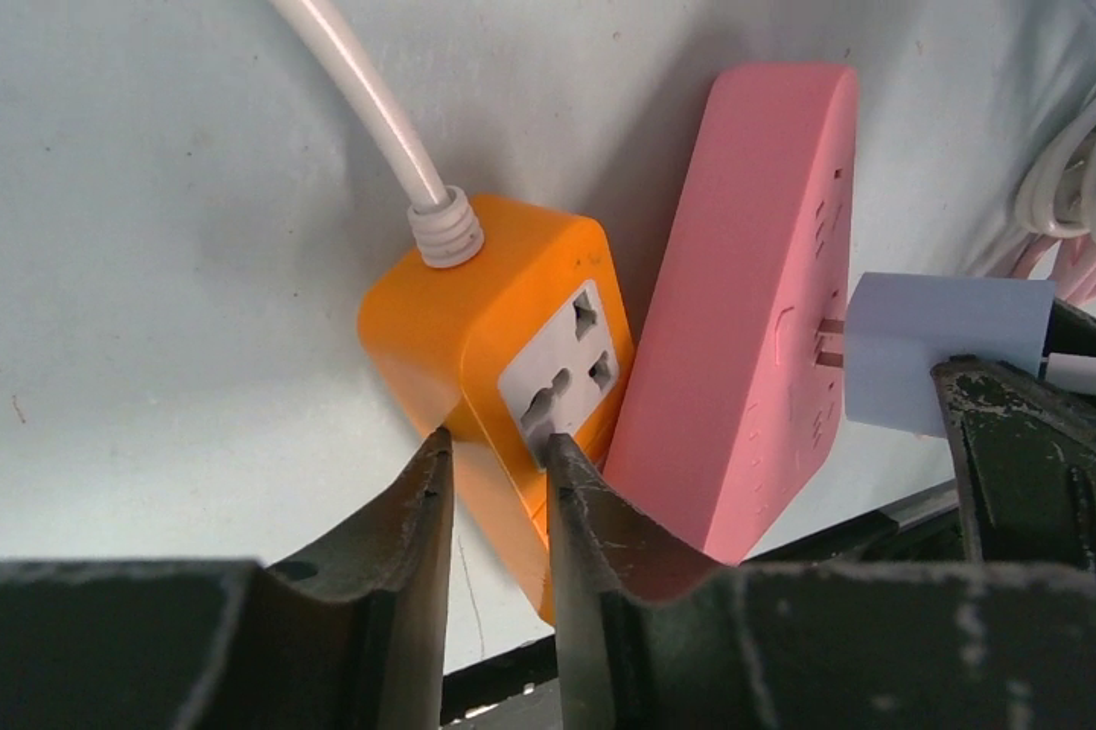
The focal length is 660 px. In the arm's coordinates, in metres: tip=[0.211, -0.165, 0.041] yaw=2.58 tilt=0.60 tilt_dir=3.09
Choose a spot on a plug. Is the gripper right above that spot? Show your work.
Plug: at (495, 338)
Going straight down, the gripper lands at: (504, 449)
Error right in the picture: about -0.005 m
Error up in the picture: about 0.034 m
Picture right, in the arm's axes = (cos(yaw), sin(yaw)) = (cos(2.58), sin(2.58)) = (-0.846, 0.533)
Picture up, in the arm's axes = (-sin(yaw), cos(yaw)) = (-0.533, -0.846)
Move = error right * picture right + error up * picture up = -0.005 * (-0.846, 0.533) + 0.034 * (-0.533, -0.846) = (-0.014, -0.031) m
New position = tip + move = (0.211, -0.165) + (-0.014, -0.031) = (0.197, -0.196) m
Length of the move = sqrt((-0.014)^2 + (-0.031)^2) = 0.034 m
Lined up (within 0.02 m)? 0.034 >= 0.02, so no
